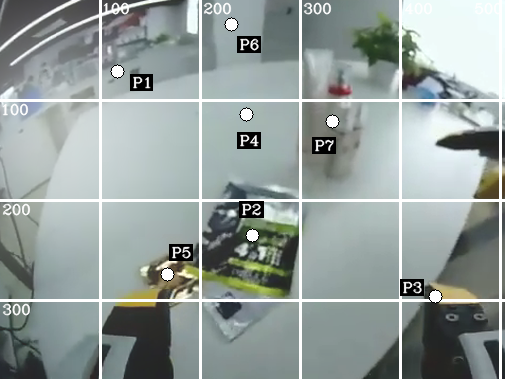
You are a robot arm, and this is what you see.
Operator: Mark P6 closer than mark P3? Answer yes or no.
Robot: No
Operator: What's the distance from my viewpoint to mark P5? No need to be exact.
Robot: 23 cm
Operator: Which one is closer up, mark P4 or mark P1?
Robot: Mark P4
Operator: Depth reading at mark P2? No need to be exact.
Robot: 26 cm
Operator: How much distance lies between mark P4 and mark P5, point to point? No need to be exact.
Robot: 42 cm
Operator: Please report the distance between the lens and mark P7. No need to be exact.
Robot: 29 cm
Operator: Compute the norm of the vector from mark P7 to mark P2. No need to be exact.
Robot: 19 cm
